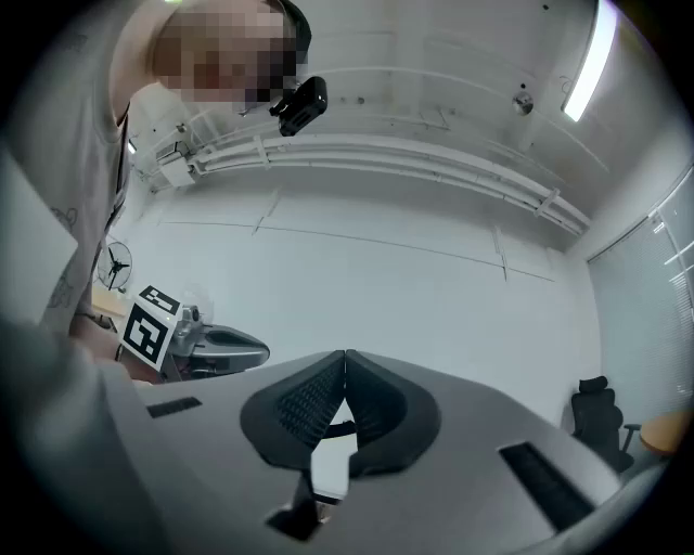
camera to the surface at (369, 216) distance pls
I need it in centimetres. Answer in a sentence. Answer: The estimated depth of the surface at (369, 216) from the camera is 146.0 cm.
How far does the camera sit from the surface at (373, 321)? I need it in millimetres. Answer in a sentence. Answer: The camera sees the surface at (373, 321) at a depth of 1096 mm.
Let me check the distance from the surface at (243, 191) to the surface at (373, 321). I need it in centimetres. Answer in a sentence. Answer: Measured point to point, the surface at (243, 191) and the surface at (373, 321) are 224.4 cm apart.
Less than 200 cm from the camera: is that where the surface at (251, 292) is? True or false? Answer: true
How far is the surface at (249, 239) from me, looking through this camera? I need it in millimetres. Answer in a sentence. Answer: In camera coordinates, the surface at (249, 239) has a depth of 1465 mm.
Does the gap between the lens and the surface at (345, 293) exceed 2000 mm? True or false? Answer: false
